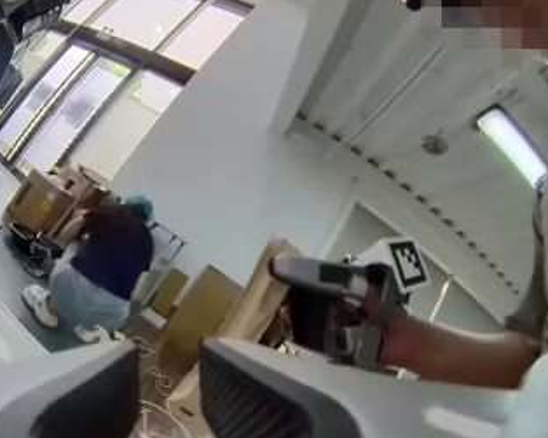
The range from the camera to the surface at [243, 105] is 3.02 m.
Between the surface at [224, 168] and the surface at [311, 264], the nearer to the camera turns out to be the surface at [311, 264].
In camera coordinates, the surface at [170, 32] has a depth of 3.30 m.
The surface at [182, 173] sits 2.71 m from the camera.
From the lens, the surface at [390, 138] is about 2.61 m away.
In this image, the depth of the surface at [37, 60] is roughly 2.76 m.
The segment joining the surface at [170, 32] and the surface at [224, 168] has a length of 2.53 m.
